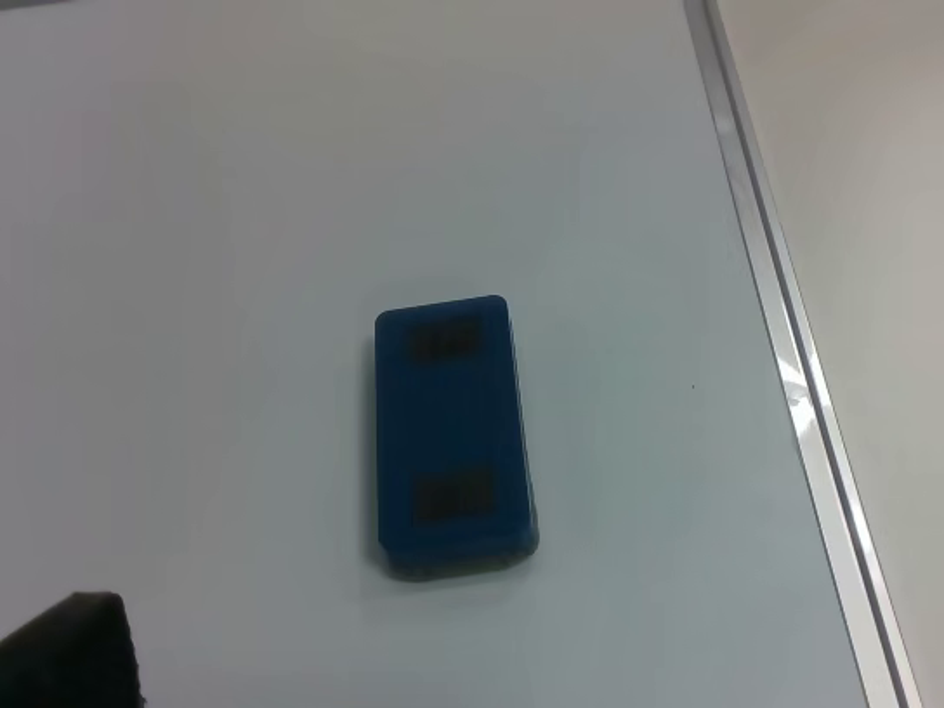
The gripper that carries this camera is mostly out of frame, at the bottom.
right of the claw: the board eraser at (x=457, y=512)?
No

